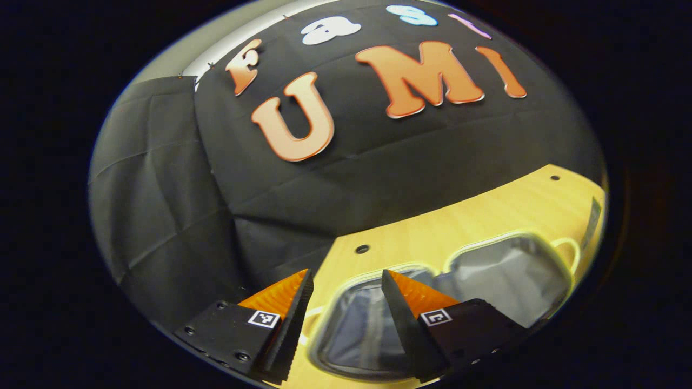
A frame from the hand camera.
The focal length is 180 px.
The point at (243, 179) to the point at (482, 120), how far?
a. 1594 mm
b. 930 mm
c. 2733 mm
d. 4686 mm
b.
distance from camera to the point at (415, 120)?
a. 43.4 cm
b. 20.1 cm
a.
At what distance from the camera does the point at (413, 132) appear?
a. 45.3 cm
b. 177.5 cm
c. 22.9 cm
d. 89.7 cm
a.
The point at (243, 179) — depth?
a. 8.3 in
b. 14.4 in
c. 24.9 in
c.
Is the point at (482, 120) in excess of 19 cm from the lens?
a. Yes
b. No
a.
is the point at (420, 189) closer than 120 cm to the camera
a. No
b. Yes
b.
